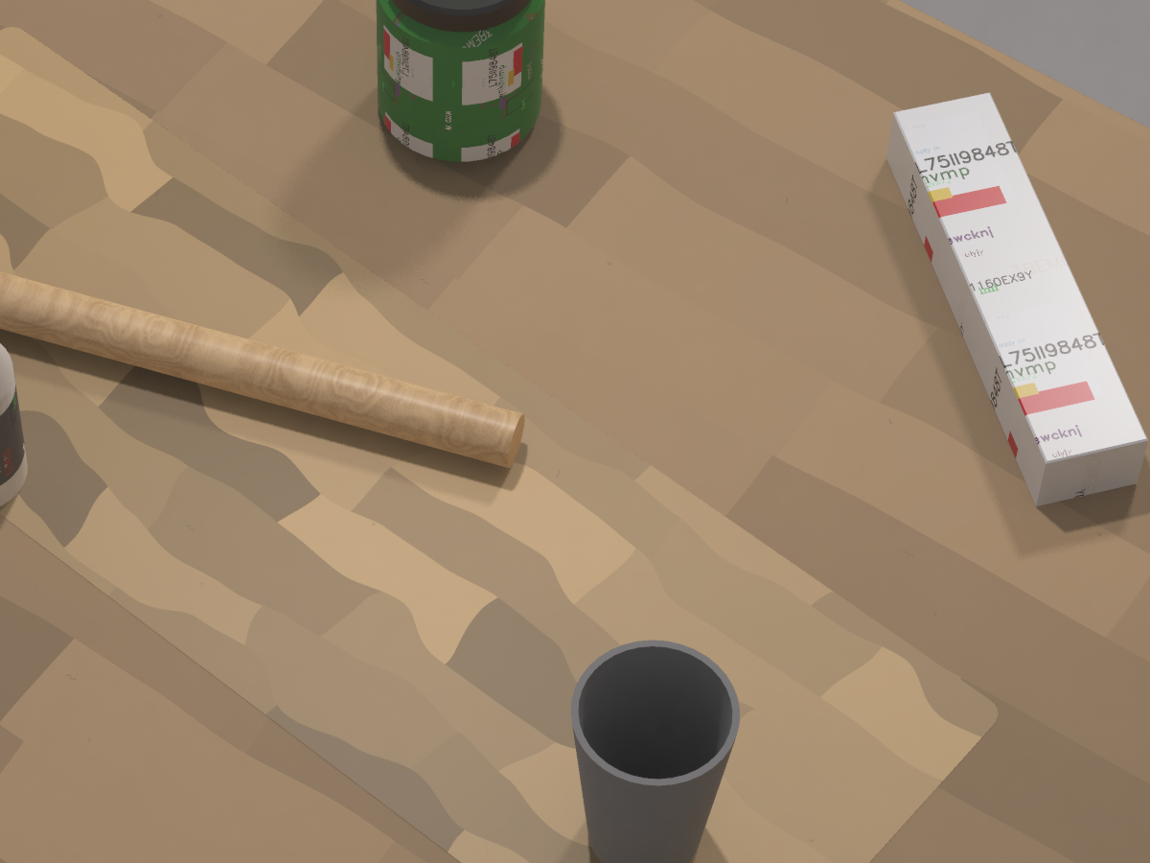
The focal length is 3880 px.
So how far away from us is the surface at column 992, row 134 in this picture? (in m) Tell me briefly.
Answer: The camera is 1.79 metres from the surface at column 992, row 134.
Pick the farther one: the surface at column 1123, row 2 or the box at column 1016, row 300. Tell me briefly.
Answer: The surface at column 1123, row 2, I'd say.
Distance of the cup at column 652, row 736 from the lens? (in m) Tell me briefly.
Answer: Roughly 1.60 metres from the viewpoint.
